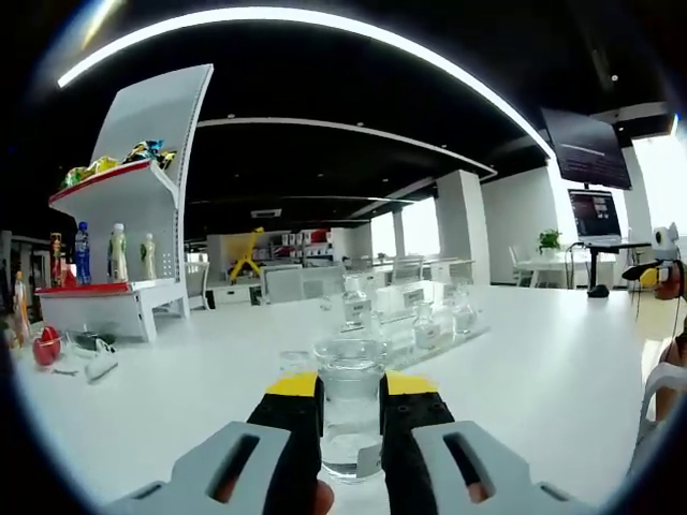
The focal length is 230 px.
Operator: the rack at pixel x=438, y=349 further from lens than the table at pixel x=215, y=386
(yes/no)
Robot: yes
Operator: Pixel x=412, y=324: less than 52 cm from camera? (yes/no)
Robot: yes
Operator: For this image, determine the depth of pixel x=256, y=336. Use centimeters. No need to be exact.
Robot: About 55 cm.
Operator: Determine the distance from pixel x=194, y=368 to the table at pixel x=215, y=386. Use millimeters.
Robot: About 98 mm.
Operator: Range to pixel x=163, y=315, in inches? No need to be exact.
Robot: That's 29 in.
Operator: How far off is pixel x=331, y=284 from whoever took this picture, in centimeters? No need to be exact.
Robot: Somewhere near 123 cm.
